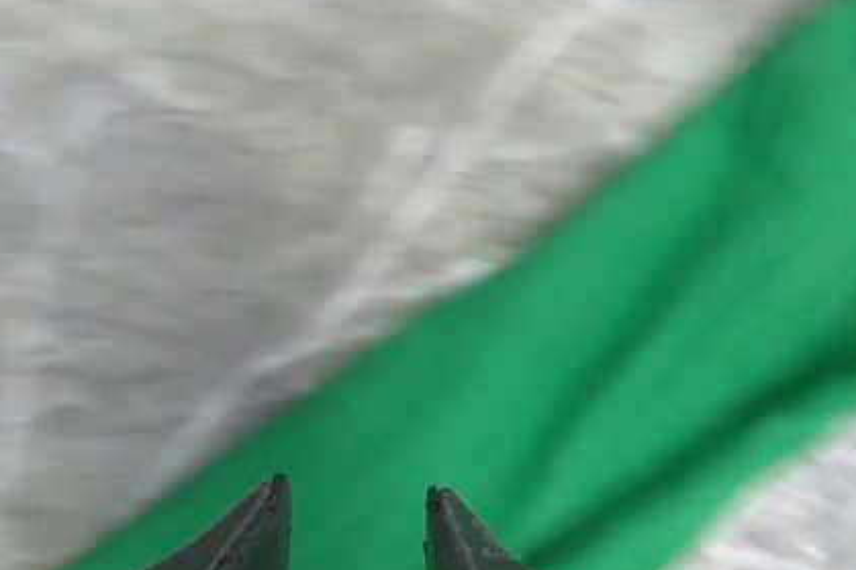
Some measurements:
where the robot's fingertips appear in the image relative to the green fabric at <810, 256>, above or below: Below.
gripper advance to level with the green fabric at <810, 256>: 13.9 centimetres.
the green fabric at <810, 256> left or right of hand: Right.
